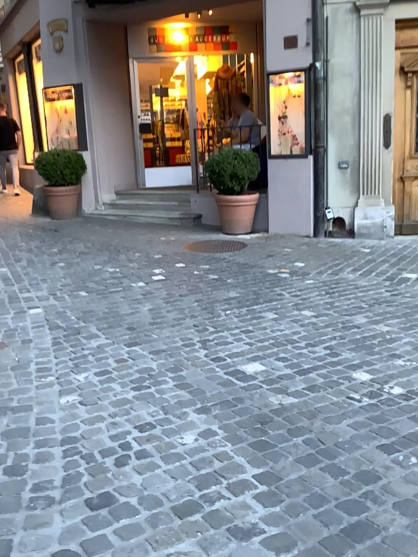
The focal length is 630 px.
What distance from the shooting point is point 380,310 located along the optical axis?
451cm

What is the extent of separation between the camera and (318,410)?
2842 millimetres

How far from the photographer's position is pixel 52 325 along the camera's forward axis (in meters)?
4.20

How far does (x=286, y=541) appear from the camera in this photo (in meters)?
1.93

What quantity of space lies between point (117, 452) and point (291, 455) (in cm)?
68

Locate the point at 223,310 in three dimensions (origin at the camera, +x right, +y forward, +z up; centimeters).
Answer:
(11, 453, -23)

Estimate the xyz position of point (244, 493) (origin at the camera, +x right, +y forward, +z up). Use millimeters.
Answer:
(120, 2180, -732)

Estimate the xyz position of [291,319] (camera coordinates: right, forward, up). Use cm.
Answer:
(56, 431, -28)

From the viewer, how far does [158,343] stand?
12.6 ft

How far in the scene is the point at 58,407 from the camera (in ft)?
9.59

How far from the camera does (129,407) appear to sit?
2914mm

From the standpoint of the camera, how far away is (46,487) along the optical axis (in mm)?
2257

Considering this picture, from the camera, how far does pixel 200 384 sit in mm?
3186
